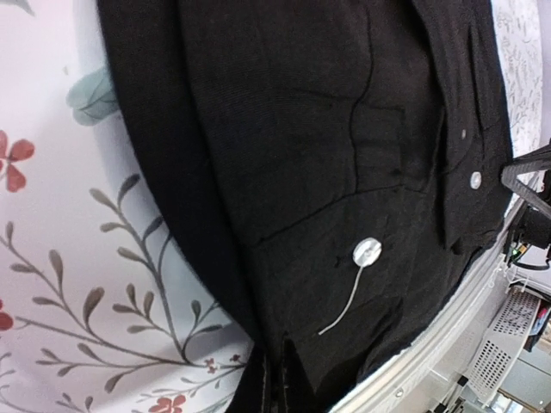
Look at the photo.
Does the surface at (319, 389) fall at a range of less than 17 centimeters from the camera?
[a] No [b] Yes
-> b
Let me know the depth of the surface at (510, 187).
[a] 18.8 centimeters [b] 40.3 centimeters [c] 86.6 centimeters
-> a
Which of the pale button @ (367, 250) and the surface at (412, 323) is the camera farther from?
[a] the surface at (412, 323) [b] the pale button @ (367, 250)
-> a
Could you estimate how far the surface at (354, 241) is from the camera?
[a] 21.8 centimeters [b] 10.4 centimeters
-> b
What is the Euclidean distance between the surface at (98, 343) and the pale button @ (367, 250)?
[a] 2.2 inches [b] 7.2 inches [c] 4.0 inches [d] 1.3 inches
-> c
